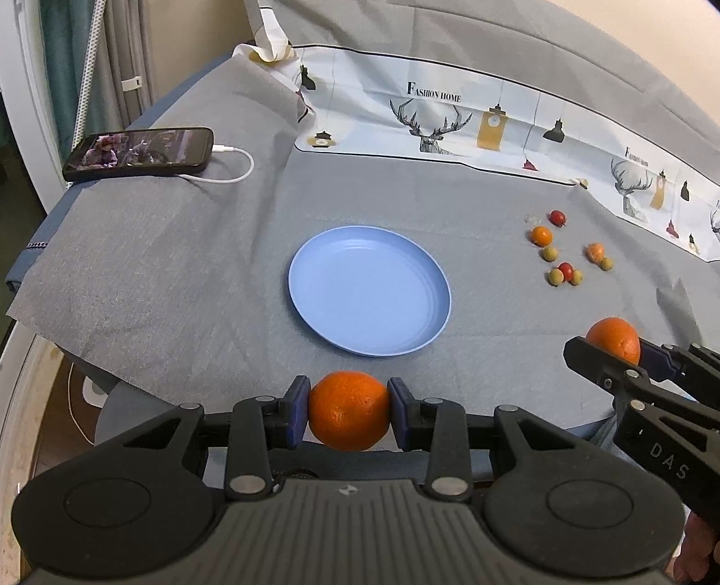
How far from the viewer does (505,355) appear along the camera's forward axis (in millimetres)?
409

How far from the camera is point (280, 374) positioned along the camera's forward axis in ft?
1.084

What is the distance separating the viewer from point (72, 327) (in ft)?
0.579

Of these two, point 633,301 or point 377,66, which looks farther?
point 377,66

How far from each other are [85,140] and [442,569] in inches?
17.35

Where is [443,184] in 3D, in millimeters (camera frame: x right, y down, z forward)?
(159, -204, 616)

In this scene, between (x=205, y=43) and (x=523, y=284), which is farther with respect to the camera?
(x=205, y=43)

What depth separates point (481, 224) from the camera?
0.565 metres

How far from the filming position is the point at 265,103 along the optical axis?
44.9 cm

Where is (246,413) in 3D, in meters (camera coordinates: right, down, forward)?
(-0.032, 0.034, 0.090)

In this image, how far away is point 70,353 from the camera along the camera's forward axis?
0.173 metres

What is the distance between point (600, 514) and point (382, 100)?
2.532ft

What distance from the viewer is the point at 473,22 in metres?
0.533

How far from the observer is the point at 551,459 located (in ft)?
0.206

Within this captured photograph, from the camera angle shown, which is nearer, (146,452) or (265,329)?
(146,452)

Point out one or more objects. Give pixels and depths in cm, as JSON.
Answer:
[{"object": "blue plate", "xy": [314, 252], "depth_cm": 43.5}]

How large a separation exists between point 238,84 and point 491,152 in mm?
579

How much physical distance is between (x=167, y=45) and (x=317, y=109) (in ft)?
1.864
